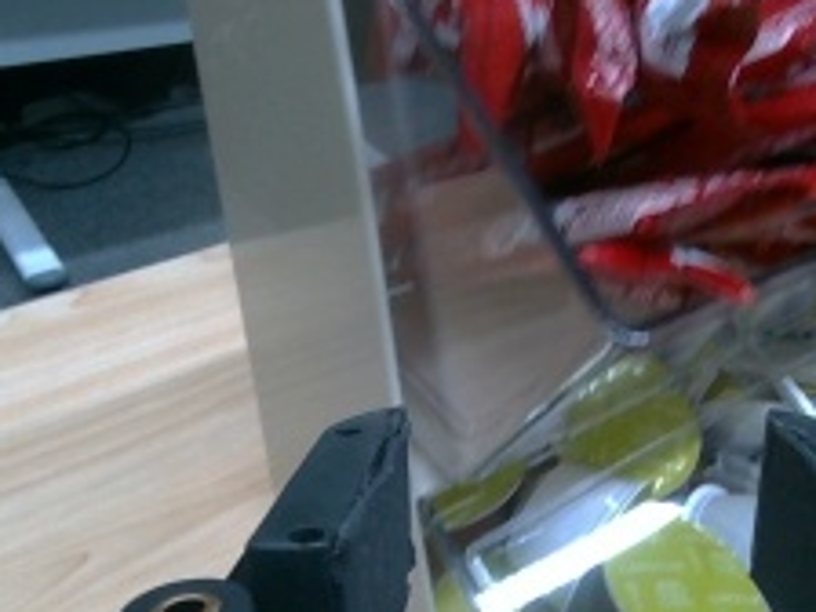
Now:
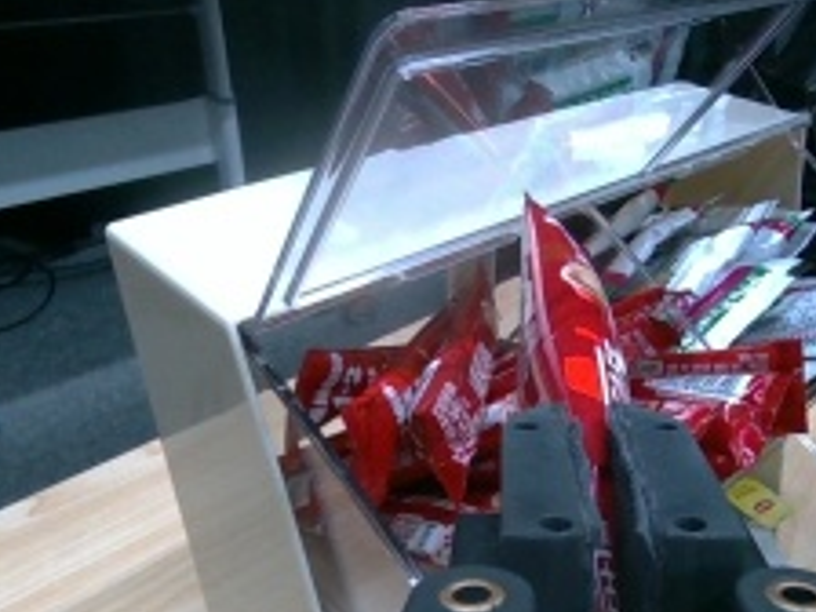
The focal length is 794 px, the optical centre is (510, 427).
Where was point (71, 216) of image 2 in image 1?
[153, 76]
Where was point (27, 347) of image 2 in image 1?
[100, 204]
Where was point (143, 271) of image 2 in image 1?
out of view
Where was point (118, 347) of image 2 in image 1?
[188, 213]
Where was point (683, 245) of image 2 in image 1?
out of view
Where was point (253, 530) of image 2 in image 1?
[311, 218]
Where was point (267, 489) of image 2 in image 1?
[335, 130]
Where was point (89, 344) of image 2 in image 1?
[160, 207]
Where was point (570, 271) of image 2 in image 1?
out of view
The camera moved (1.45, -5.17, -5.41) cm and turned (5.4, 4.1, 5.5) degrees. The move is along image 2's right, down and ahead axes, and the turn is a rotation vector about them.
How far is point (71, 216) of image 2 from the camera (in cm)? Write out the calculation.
Same point in image 1: (153, 76)
Lens distortion: small
Without the rotation = (153, 76) rotated by (-5.4, -4.1, -5.5) degrees = (67, 189)
Parallax in y = 189 - 216 = -27 px
Pixels from centre = 189 - 427 = -238 px
Depth = (focal length × move down - pixels from centre × move ahead) / parallax = (794 × (-5.17) - (-238) × (-5.41)) / (-27) = (-4104.98 - 1287.58) / (-27) = -5392.56 / (-27) = 199.7 cm
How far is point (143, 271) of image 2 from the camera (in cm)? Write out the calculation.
Same point in image 1: out of view, so can't triangulate
Estimated depth ≈ 19.5 cm
